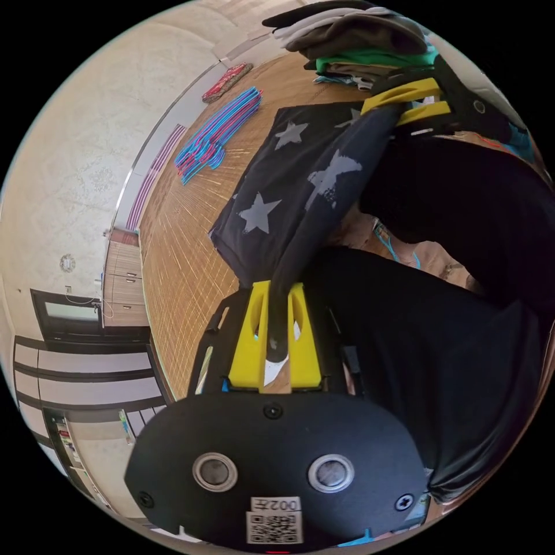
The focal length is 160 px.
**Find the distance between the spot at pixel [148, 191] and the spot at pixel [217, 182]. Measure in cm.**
Somewhere around 168.5 cm.

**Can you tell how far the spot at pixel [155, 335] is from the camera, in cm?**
Depth: 60.9 cm.

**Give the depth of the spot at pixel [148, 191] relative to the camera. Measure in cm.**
That's 127.8 cm.

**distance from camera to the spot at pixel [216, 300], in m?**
0.333 m from the camera.

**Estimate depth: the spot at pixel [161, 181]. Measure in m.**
1.141 m or so.

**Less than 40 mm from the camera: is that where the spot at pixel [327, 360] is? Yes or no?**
No.

